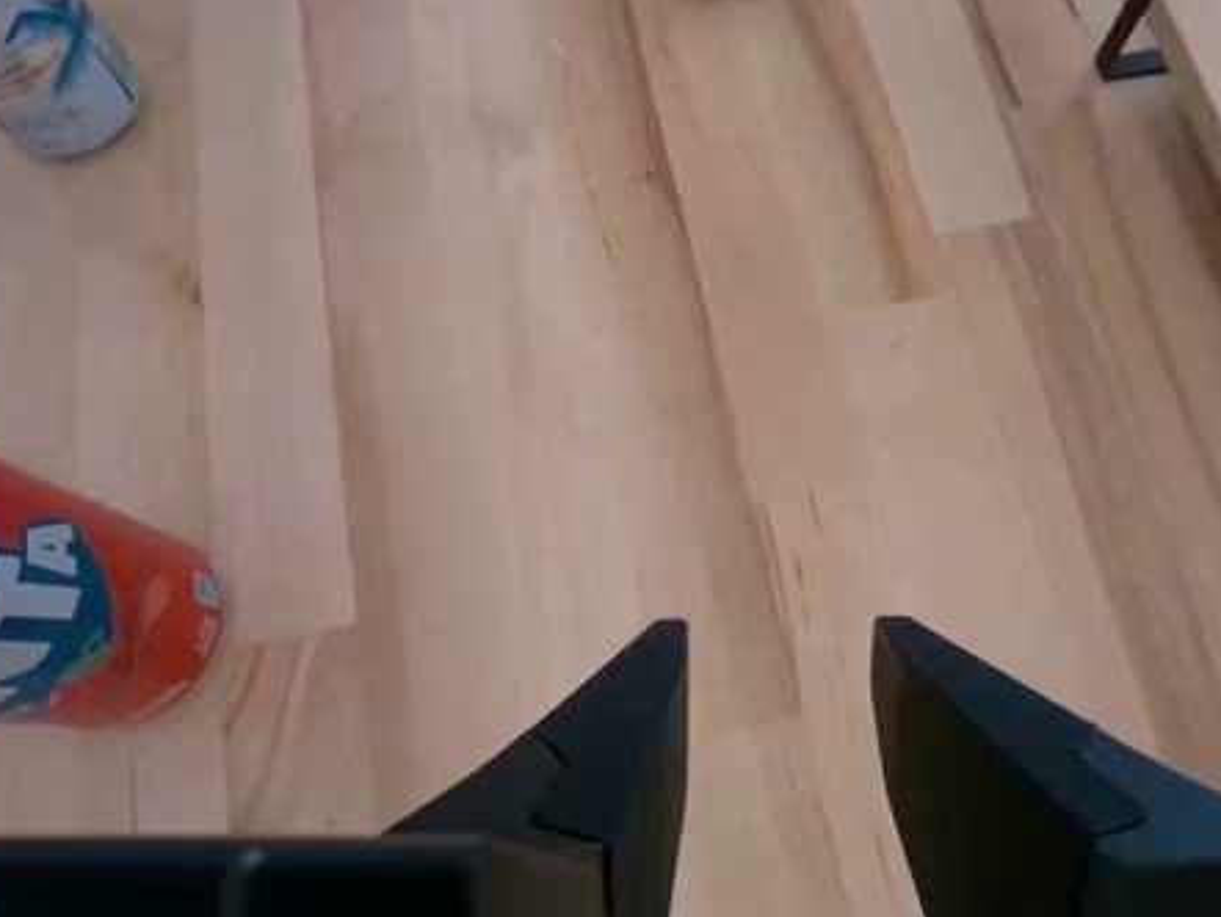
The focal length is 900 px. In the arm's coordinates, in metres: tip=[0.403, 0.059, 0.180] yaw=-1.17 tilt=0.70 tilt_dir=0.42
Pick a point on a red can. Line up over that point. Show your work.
Red can: at (23, 606)
Going straight down, the gripper lands at: (749, 748)
Offset right in the image: about -0.173 m
Offset up in the image: about 0.025 m
Image right, in the arm's axes = (cos(yaw), sin(yaw)) = (cos(-1.17), sin(-1.17)) = (0.390, -0.921)
Image up, in the arm's axes = (-sin(yaw), cos(yaw)) = (0.921, 0.390)
Move = offset right * image right + offset up * image up = -0.173 * (0.390, -0.921) + 0.025 * (0.921, 0.390) = (-0.044, 0.169) m
Target = tip + move = (0.403, 0.059) + (-0.044, 0.169) = (0.359, 0.228) m
Length of the move = sqrt((-0.044)^2 + 0.169^2) = 0.175 m
Lined up already (within 0.02 m)? 0.175 >= 0.02, so no
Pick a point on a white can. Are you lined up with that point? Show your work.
White can: at (23, 51)
Going straight down, the gripper lands at: (749, 748)
Offset right in the image: about -0.250 m
Offset up in the image: about 0.229 m
Image right, in the arm's axes = (cos(yaw), sin(yaw)) = (cos(-1.17), sin(-1.17)) = (0.390, -0.921)
Image up, in the arm's axes = (-sin(yaw), cos(yaw)) = (0.921, 0.390)
Move = offset right * image right + offset up * image up = -0.250 * (0.390, -0.921) + 0.229 * (0.921, 0.390) = (0.113, 0.320) m
Target = tip + move = (0.403, 0.059) + (0.113, 0.320) = (0.516, 0.379) m
Length of the move = sqrt(0.113^2 + 0.320^2) = 0.339 m
Lined up (within 0.02 m)? 0.339 >= 0.02, so no
